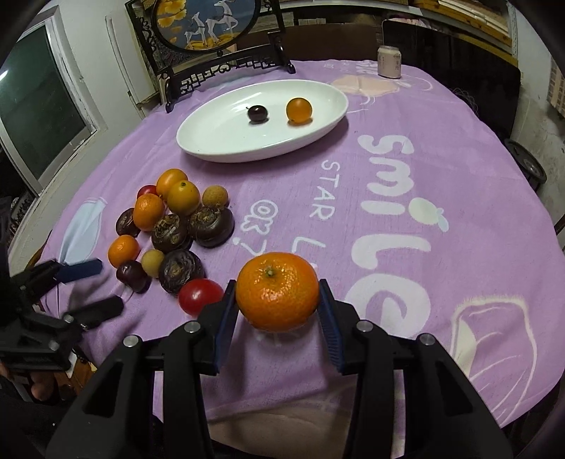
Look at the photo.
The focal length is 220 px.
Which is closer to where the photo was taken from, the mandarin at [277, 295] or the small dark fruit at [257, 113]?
mandarin
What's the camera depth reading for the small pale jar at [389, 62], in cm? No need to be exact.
37
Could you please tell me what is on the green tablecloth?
The tablecloth is purple; fruits and a plate are on it.
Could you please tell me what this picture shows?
A black gripper is at an orange fruit on a table with a purple cloth, with a pile of smaller fruits and a white plate nearby.
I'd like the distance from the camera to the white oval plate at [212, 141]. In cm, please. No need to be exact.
29
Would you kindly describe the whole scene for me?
A table is covered with a light purple cloth printed with pale letters and drawings, and a cluster of orange, red, yellowish and dark round fruits sits on its left side. Black gripper fingers reach in from the bottom around an orange fruit, and another black robotic hand is at the left edge. Towards the back are a white plate holding two small fruits, a decorative round panel on a dark stand, and a small jar.
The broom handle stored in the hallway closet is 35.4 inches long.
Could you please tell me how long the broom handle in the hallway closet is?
The broom handle is 35.4 inches long.
